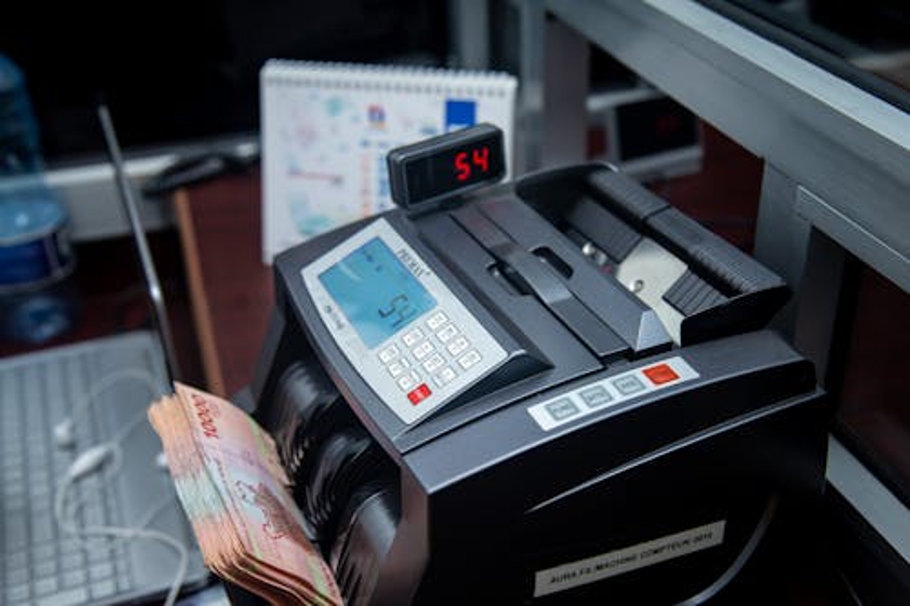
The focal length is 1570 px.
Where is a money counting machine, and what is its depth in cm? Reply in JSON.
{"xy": [530, 388], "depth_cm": 82.3}
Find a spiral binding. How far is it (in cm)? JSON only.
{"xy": [388, 79], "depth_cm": 118.3}
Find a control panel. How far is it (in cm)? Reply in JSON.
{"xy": [399, 323], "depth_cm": 87.4}
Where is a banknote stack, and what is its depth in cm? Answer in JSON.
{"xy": [239, 499], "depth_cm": 85.3}
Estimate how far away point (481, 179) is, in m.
0.972
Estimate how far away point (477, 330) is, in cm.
84.6
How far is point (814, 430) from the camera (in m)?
0.854
